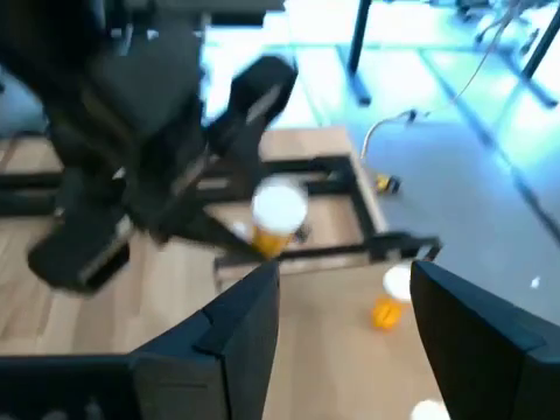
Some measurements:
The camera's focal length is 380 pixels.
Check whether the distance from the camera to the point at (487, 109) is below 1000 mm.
no
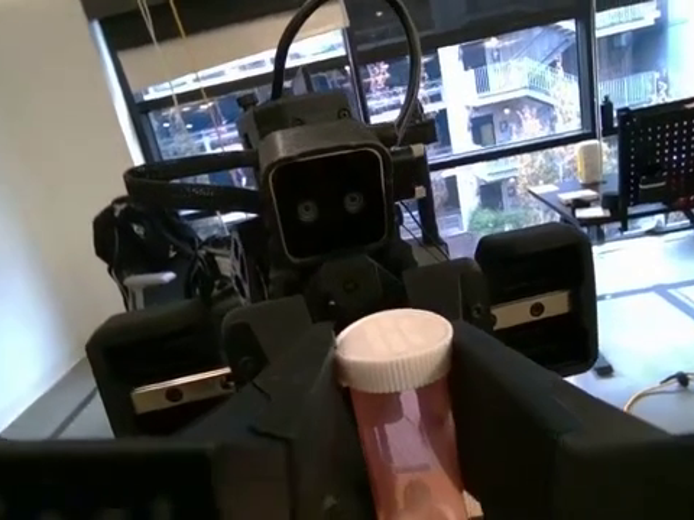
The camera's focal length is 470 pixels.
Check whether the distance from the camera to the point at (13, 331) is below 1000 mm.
no
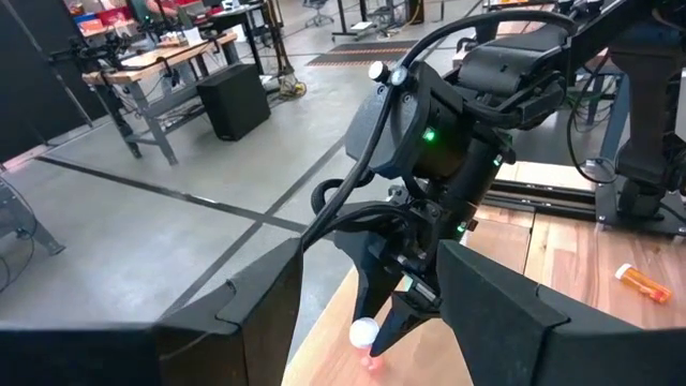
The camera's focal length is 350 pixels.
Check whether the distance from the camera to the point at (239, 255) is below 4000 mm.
yes
